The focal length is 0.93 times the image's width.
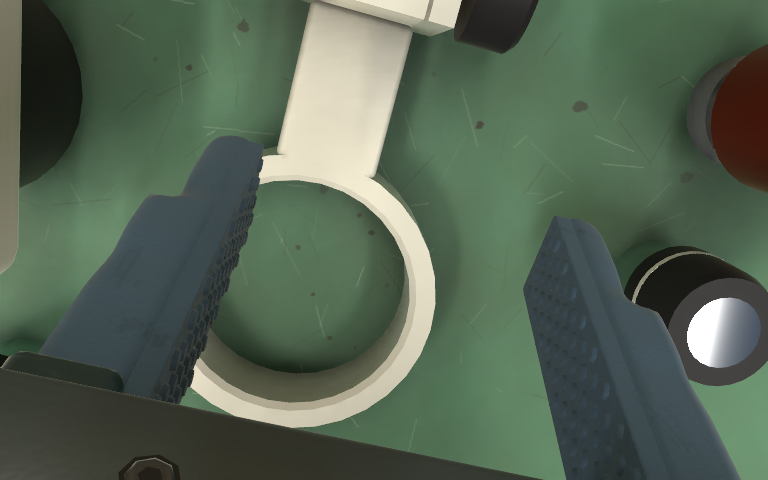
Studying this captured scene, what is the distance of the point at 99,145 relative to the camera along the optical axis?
0.25 meters

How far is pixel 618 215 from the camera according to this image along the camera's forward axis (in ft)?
0.85

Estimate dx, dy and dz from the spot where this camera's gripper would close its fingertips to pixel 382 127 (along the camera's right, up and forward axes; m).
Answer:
(-0.004, 0.031, 0.071)

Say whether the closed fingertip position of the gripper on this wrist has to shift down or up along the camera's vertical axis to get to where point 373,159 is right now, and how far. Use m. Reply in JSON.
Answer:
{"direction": "up", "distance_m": 0.021}

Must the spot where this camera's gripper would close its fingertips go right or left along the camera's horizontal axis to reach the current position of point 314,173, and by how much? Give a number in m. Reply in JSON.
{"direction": "left", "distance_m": 0.025}

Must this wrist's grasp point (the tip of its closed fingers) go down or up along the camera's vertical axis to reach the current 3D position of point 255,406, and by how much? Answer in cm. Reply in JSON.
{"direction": "down", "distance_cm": 6.1}

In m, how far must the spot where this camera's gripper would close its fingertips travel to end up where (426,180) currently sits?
0.10

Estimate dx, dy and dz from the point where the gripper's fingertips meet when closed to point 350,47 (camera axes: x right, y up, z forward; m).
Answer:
(-0.014, 0.054, 0.065)

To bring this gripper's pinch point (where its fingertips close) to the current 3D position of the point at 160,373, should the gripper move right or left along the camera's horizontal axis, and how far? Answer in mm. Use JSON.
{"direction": "left", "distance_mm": 30}

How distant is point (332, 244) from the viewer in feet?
0.85

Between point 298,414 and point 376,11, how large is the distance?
134 millimetres

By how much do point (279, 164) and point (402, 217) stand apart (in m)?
0.04

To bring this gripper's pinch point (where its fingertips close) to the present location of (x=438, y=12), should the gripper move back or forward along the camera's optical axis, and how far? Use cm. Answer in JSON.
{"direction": "forward", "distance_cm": 3.1}

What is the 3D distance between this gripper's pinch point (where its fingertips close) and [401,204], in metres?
0.08

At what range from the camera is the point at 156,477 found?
57 mm

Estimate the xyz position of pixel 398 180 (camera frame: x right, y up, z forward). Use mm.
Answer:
(5, 21, 254)

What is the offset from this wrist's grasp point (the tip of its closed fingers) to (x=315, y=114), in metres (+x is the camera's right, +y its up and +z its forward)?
(-0.025, 0.034, 0.070)

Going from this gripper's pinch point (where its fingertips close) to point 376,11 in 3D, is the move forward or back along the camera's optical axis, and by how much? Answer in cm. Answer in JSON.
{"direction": "forward", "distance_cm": 4.7}

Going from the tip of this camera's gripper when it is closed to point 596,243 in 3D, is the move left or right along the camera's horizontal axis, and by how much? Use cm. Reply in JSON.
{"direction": "right", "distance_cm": 3.8}
